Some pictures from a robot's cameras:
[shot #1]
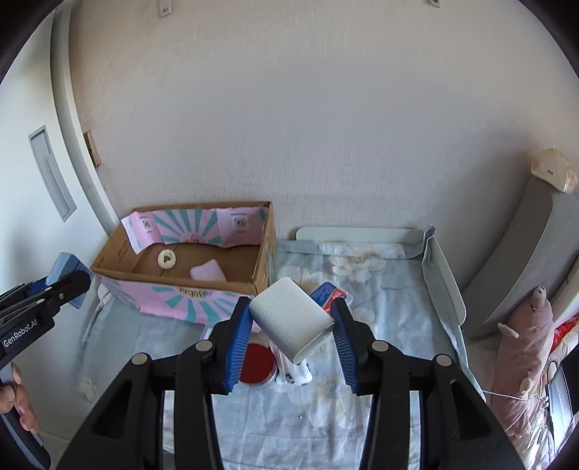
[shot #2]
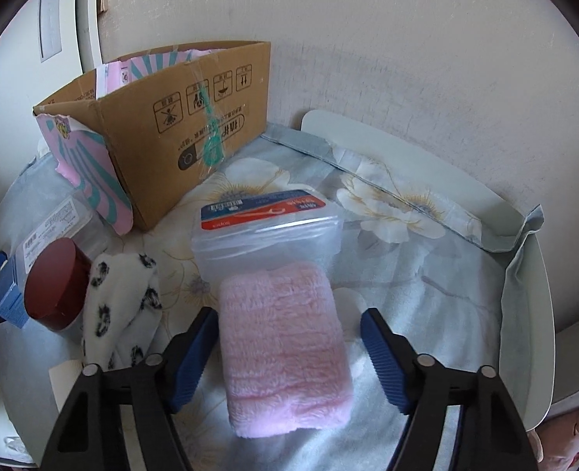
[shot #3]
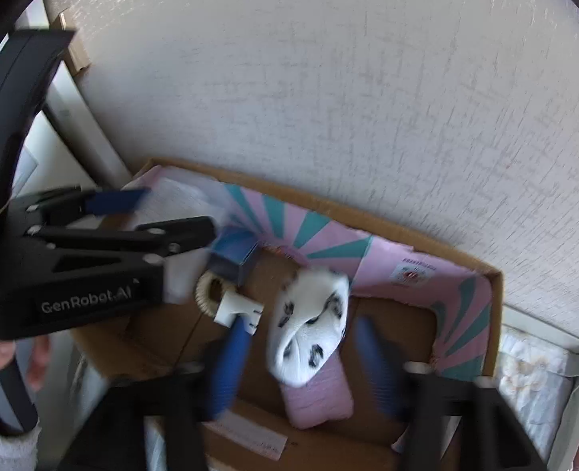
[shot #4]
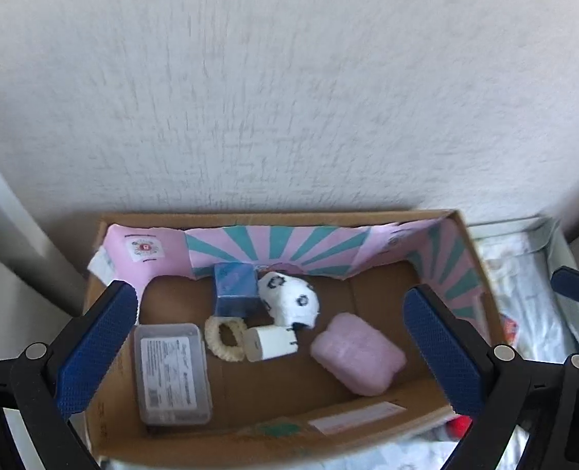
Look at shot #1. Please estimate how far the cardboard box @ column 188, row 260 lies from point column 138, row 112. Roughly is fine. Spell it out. twenty-nine centimetres
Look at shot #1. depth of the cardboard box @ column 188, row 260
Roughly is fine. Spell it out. forty centimetres
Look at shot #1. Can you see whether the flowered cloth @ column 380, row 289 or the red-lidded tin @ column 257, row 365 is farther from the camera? the flowered cloth
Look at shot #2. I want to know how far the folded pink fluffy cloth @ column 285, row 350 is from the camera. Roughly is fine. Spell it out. eight centimetres
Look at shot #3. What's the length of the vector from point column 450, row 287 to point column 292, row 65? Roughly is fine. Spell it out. eighteen centimetres
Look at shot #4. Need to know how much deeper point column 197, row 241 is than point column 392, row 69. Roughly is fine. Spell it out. nine centimetres
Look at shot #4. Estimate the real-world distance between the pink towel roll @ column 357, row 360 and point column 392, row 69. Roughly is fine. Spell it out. twenty-two centimetres
